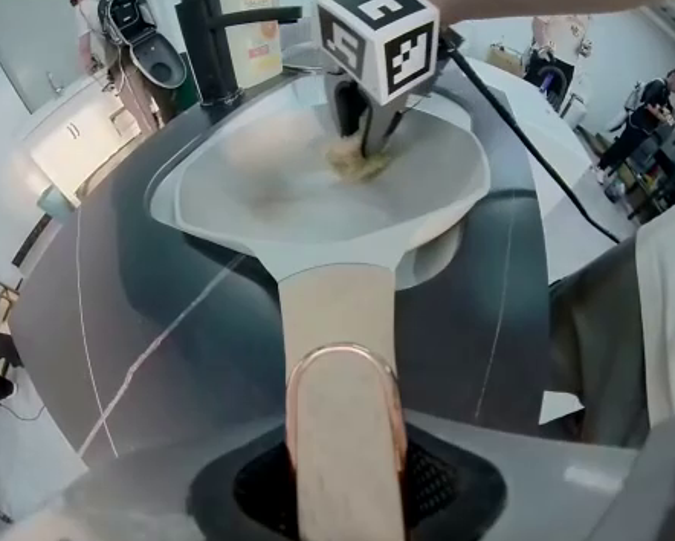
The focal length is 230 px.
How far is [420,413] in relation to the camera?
0.11 m

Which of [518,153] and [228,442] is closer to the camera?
[228,442]

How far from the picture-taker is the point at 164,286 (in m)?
0.14

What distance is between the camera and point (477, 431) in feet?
0.33

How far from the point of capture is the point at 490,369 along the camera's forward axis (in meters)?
0.12

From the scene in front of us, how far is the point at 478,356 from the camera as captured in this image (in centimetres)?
12.4

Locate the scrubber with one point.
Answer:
[359,159]

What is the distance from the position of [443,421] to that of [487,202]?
0.608ft

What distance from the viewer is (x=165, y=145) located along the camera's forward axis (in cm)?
23.7

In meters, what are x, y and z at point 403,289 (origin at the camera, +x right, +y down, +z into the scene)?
(0.043, 0.012, 0.145)

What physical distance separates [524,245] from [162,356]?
0.938 ft

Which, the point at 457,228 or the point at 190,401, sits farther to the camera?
the point at 457,228

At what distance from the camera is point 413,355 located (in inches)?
4.88

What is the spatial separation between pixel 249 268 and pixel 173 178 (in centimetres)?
15.9

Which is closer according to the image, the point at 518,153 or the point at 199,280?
the point at 199,280

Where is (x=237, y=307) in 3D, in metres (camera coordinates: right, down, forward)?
(-0.064, 0.023, 0.138)

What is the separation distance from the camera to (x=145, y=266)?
0.497 ft

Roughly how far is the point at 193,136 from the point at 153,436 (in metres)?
0.32
